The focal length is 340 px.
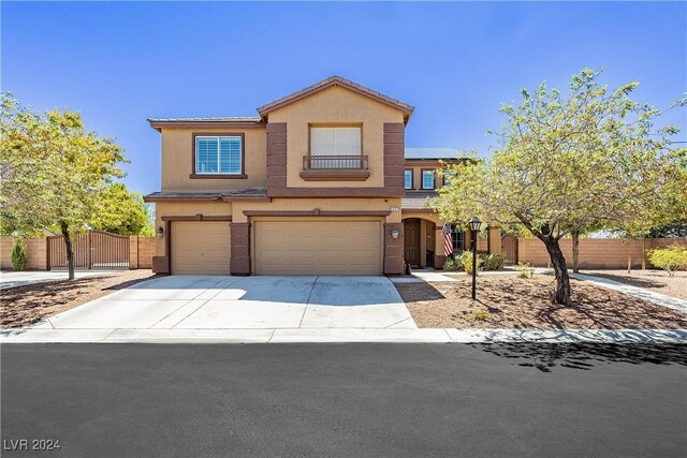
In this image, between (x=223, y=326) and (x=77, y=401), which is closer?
(x=77, y=401)

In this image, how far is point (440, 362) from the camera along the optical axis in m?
5.68

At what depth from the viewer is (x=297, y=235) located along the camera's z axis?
566 inches

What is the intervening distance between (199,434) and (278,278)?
9.78 meters

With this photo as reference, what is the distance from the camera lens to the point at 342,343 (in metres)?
6.72

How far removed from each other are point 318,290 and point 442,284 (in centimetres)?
446

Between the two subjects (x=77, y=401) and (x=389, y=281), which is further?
(x=389, y=281)

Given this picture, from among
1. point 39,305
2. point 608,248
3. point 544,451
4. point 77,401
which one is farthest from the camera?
point 608,248

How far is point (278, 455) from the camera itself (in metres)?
3.29

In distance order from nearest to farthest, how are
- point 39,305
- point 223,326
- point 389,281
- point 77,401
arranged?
point 77,401, point 223,326, point 39,305, point 389,281

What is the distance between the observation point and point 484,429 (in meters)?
3.70

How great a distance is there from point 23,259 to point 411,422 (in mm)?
22351

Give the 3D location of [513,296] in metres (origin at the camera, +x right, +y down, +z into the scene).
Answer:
(5.16, 2.05, 10.38)

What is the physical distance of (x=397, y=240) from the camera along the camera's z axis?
553 inches

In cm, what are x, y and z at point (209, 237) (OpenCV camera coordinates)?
(-574, 37, 1470)

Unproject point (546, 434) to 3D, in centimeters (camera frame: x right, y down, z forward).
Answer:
(214, 217, 361)

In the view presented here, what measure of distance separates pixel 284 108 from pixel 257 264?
6560 millimetres

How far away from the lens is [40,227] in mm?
11414

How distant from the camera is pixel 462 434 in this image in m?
3.61

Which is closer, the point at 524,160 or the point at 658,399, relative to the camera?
the point at 658,399

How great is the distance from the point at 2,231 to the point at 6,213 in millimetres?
2255

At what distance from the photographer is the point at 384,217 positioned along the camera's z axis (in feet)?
46.5

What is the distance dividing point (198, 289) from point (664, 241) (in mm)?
23195
